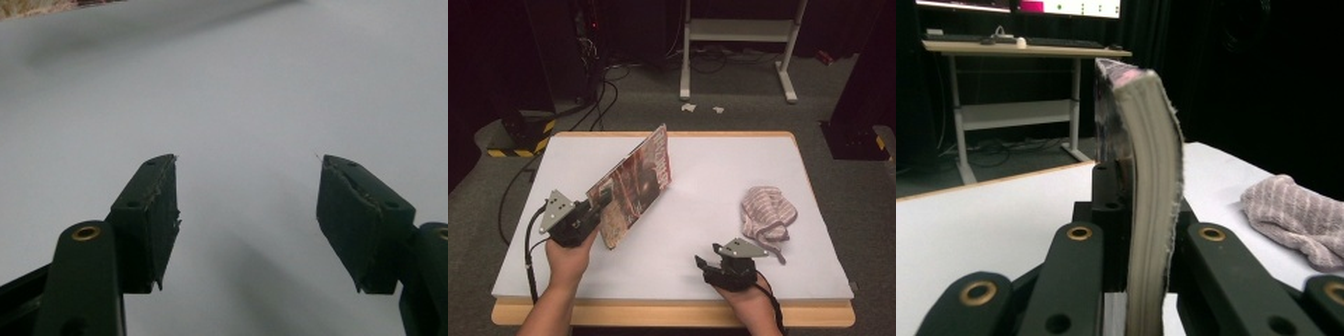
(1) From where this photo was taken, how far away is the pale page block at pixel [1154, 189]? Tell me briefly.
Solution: 6.1 centimetres.
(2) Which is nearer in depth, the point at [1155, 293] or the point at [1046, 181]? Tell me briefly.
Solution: The point at [1155, 293], I think.
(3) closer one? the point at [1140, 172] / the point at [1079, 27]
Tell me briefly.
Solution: The point at [1140, 172], I think.
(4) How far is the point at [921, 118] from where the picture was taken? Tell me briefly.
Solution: Its depth is about 133.9 centimetres.
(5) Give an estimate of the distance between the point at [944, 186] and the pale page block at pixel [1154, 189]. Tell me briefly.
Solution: About 171.2 centimetres apart.
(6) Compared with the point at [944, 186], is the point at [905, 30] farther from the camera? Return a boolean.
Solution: False
